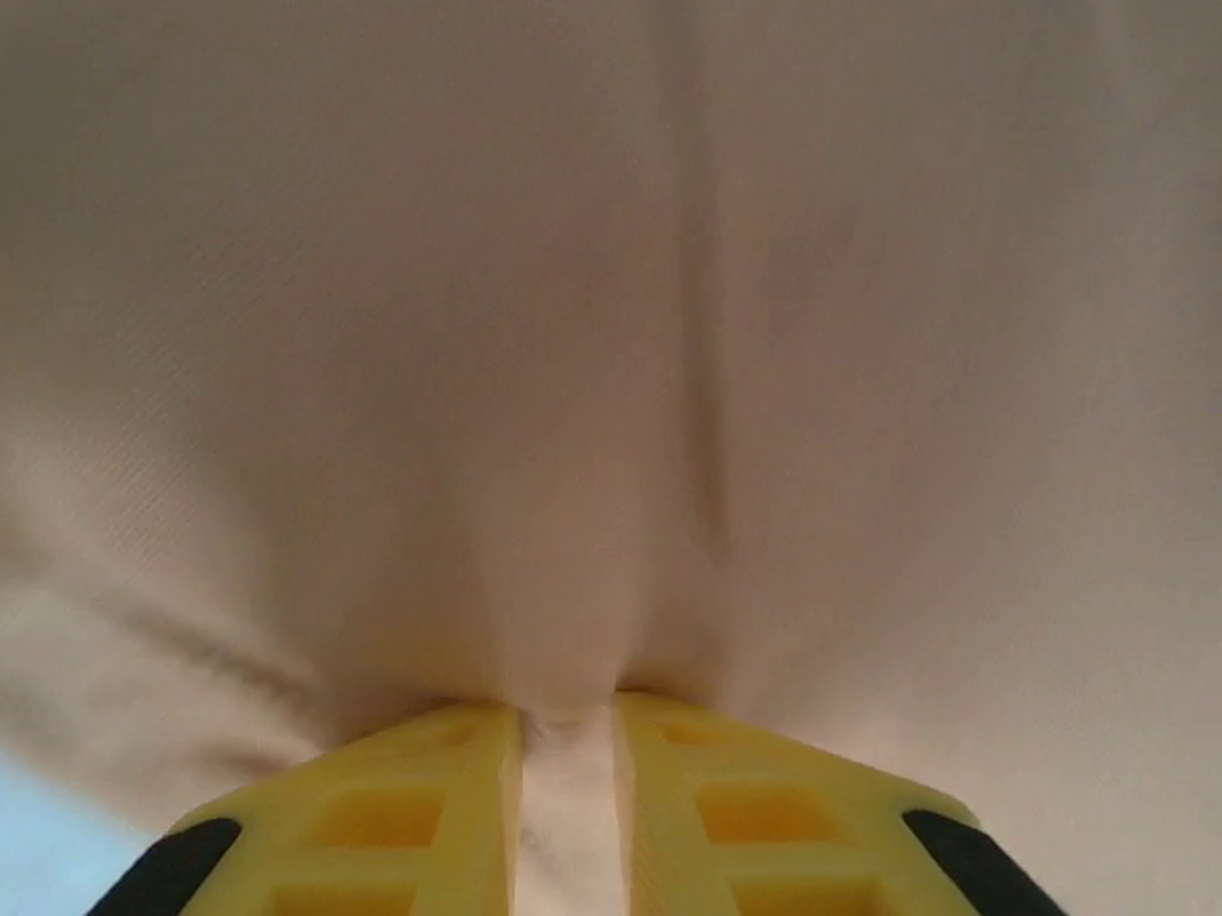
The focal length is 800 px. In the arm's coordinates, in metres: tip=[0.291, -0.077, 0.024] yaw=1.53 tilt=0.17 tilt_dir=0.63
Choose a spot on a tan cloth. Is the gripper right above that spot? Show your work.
Tan cloth: at (716, 323)
Spot straight below the gripper: (562, 688)
Gap right in the image ~ 0.014 m
Gap up in the image ~ 0.050 m
Image right, in the arm's axes = (cos(yaw), sin(yaw)) = (cos(1.53), sin(1.53)) = (0.041, 0.999)
Image up, in the arm's axes = (-sin(yaw), cos(yaw)) = (-0.999, 0.041)
Move = gap right * image right + gap up * image up = 0.014 * (0.041, 0.999) + 0.050 * (-0.999, 0.041) = (-0.049, 0.016) m
Goal = tip + move = (0.291, -0.077) + (-0.049, 0.016) = (0.242, -0.061) m
Length of the move = sqrt((-0.049)**2 + 0.016**2) = 0.052 m
Lined up (within 0.02 m)? 0.052 >= 0.02, so no
